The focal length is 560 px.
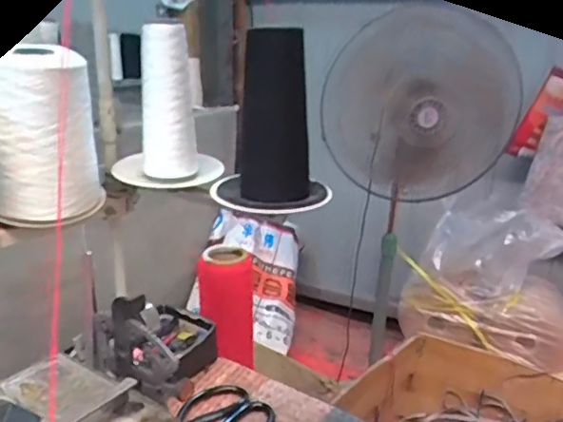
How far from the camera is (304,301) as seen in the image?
2459 mm

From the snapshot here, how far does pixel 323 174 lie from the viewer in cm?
149.6

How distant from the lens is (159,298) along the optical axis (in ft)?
8.784

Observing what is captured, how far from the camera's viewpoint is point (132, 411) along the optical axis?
361 mm

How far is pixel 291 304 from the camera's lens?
210.7 cm

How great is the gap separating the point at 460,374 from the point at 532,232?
2.378 feet

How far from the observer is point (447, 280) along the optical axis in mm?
1777

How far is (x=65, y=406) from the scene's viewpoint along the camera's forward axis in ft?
1.178

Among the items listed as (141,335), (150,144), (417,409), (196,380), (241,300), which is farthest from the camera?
(417,409)

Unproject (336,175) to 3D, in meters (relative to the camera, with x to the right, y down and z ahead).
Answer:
(0.146, -0.095, 1.492)

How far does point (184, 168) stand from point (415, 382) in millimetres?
778

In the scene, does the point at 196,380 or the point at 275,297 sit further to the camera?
the point at 275,297

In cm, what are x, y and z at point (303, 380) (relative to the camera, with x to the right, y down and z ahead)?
(4.4, 33.5, 110.4)

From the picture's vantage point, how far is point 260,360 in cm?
112.9

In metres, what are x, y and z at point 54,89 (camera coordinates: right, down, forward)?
(-0.206, -0.110, 0.508)

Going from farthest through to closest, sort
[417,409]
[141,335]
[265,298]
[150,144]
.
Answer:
[265,298] > [417,409] > [150,144] > [141,335]

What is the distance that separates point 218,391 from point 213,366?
0.230 feet

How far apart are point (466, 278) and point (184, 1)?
1350 millimetres

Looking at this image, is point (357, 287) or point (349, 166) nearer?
point (349, 166)

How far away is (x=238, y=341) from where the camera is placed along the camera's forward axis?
0.945m

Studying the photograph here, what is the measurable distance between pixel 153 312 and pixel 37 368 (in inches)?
3.52

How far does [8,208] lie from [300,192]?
29.3 cm

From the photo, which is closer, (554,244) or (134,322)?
(134,322)
